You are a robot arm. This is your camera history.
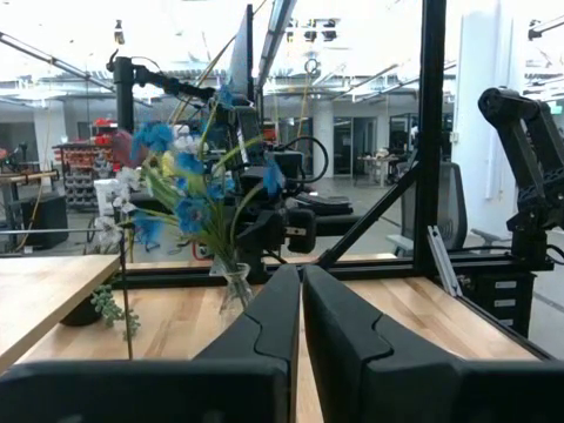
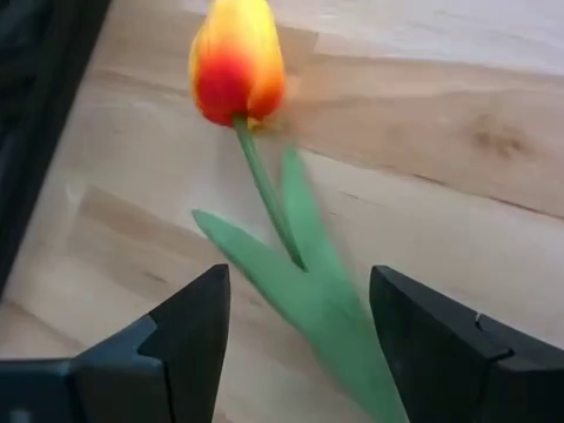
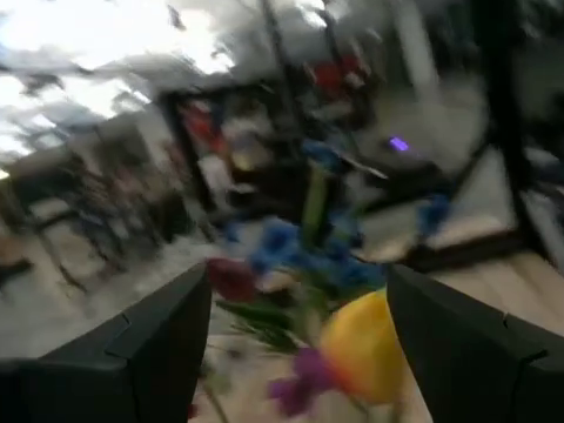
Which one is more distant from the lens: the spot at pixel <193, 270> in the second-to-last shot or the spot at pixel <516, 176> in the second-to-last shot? The spot at pixel <193, 270> in the second-to-last shot is the more distant one.
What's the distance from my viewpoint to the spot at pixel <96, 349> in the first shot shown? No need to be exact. Looks like 0.50 m.
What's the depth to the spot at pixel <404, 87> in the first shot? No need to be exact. Roughly 4.23 m.
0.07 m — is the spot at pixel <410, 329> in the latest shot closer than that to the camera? No.
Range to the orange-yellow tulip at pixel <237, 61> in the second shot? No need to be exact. Its depth is about 0.13 m.
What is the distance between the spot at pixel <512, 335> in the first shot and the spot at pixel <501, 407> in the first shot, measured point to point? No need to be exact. I get 0.62 m.
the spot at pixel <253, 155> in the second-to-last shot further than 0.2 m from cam No.
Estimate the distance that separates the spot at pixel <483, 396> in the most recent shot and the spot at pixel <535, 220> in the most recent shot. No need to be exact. It's about 0.71 m.
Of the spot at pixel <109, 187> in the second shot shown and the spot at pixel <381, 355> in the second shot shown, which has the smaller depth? The spot at pixel <381, 355> in the second shot shown sits closer.
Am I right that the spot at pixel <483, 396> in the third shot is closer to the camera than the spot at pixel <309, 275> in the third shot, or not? Yes.
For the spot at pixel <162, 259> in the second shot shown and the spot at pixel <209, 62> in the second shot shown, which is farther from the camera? The spot at pixel <162, 259> in the second shot shown, it's more distant.
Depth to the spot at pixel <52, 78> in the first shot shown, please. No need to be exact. Close to 3.99 m.
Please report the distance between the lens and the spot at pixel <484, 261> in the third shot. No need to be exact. Roughly 0.72 m from the viewpoint.
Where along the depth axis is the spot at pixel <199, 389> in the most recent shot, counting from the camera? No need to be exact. It's about 0.64 m away.
